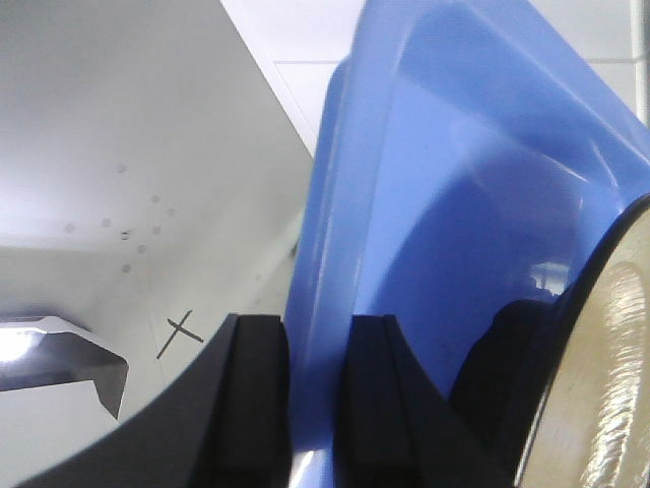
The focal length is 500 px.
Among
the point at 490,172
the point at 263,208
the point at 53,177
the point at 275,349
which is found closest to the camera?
the point at 275,349

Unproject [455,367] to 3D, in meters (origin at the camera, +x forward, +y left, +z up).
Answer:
(0.201, -0.057, -0.058)

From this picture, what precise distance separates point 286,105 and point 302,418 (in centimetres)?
118.5

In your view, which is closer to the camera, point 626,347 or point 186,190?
point 626,347

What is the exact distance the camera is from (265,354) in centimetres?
9.0

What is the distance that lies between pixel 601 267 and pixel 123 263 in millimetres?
1074

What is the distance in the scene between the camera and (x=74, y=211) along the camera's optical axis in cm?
105.2

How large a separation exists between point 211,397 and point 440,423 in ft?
0.113

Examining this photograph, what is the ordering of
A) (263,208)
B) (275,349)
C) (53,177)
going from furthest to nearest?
(263,208), (53,177), (275,349)

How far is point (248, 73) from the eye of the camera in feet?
3.742

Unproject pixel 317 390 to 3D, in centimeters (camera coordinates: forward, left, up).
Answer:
(9.5, -0.1, -3.2)

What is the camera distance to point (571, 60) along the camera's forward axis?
6.61 inches

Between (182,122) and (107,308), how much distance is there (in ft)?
1.603

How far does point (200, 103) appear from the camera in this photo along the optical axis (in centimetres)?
112.3

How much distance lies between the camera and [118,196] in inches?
44.27

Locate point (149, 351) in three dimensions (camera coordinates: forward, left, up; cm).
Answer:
(129.4, 42.0, -33.4)

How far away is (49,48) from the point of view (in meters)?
0.989

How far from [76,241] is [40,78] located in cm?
32.8

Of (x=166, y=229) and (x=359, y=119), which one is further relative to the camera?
(x=166, y=229)

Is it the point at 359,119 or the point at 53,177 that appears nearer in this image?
the point at 359,119

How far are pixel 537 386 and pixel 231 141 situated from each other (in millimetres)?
1078

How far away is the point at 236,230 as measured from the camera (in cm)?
124.8

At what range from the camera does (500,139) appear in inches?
8.11
